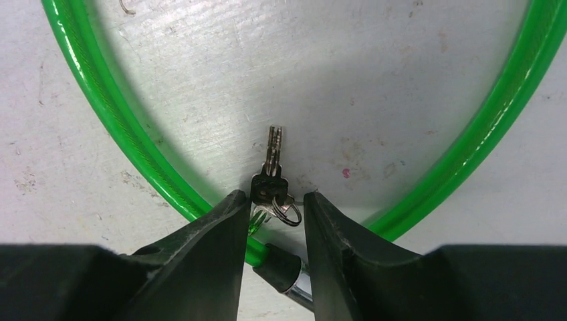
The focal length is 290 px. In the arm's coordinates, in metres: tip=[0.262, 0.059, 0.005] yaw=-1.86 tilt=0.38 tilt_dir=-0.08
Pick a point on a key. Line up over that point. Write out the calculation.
Key: pixel (269, 175)
Spot straight below the gripper: (275, 195)
Error right in the image ≈ -0.002 m
Error up in the image ≈ 0.013 m
Image right, in the arm's axes = (cos(yaw), sin(yaw)) = (cos(-1.86), sin(-1.86)) = (-0.285, -0.958)
Image up, in the arm's axes = (-sin(yaw), cos(yaw)) = (0.958, -0.285)
Move = error right · image right + error up · image up = -0.002 · (-0.285, -0.958) + 0.013 · (0.958, -0.285) = (0.013, -0.002) m
Goal = tip + move = (0.262, 0.059) + (0.013, -0.002) = (0.275, 0.057) m
Distance to move = √(0.013² + (-0.002)²) = 0.013 m
Lined up already (within 0.02 m)? 0.013 < 0.02, so yes
